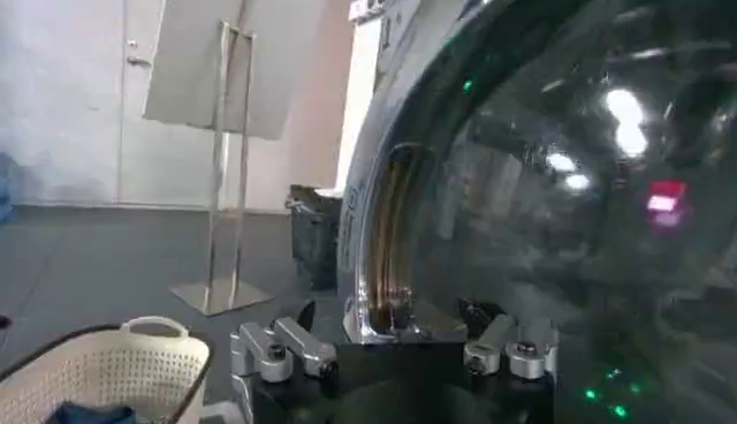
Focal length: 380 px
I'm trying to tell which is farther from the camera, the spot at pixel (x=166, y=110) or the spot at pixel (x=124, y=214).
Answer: The spot at pixel (x=124, y=214).
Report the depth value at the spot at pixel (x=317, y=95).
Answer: 3.40 m.
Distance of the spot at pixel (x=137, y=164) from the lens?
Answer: 2.93 m.
